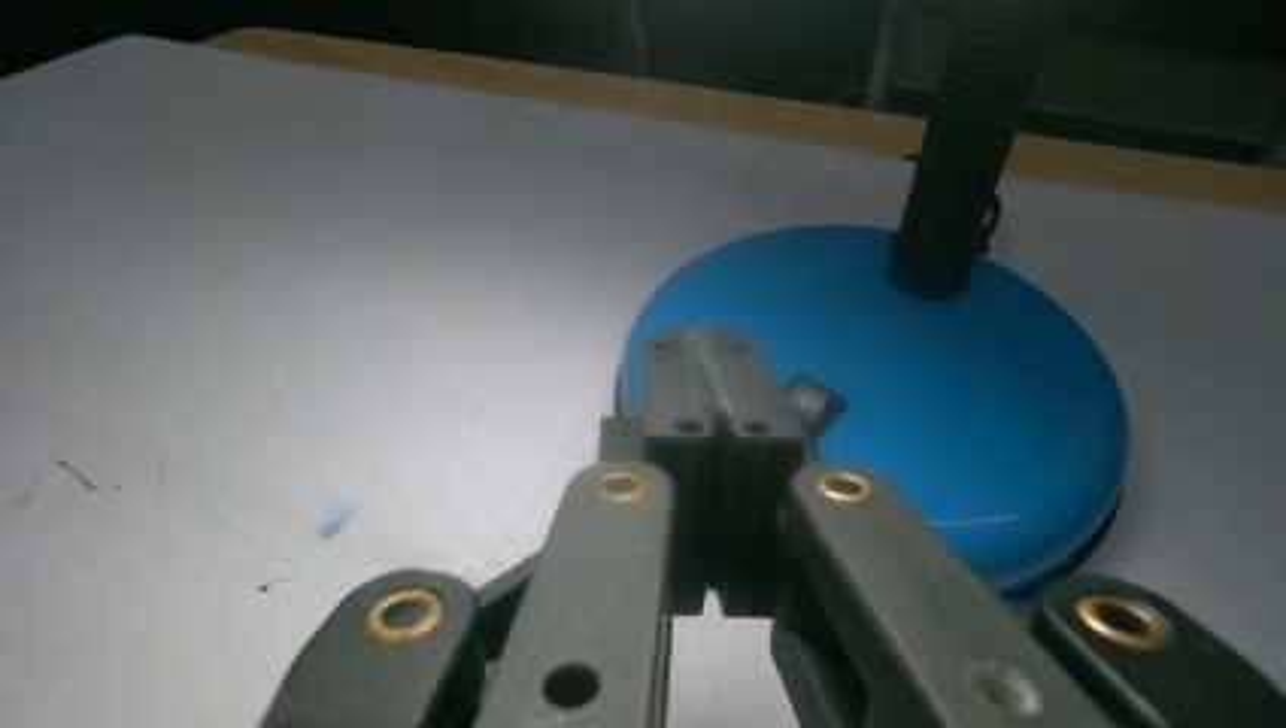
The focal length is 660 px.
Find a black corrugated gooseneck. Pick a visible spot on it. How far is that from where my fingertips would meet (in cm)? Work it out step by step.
Where the fingertips would meet: at (694, 402), depth: about 11.2 cm
Black corrugated gooseneck: at (959, 144), depth: about 17.4 cm
Forward = object depth - fingertip depth = 17.4 - 11.2 = 6.2 cm
Right of the fingertips: about 7.6 cm
Down from the fingertips: about -6.5 cm
Distance = sqrt(forward^2 + right^2 + down^2) = sqrt(6.2^2 + 7.6^2 + (-6.5)^2) = 11.8 cm
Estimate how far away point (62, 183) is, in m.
0.332
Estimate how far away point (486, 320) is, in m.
0.242
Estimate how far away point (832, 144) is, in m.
0.372
